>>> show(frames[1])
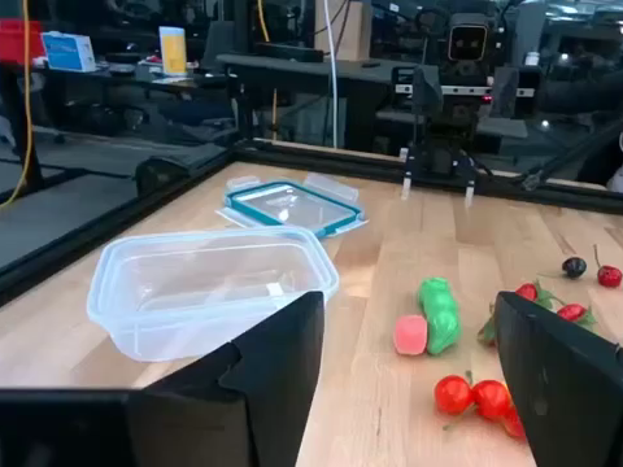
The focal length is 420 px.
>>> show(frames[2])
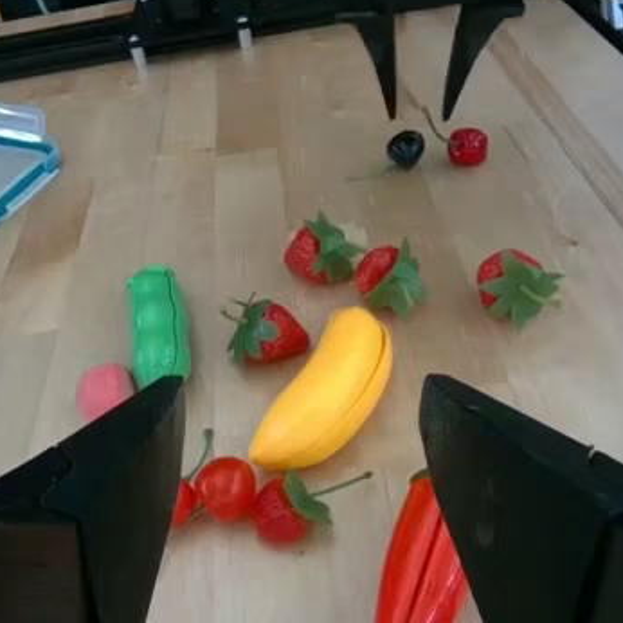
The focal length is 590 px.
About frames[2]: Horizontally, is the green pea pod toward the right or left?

Left.

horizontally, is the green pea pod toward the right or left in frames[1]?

Right.

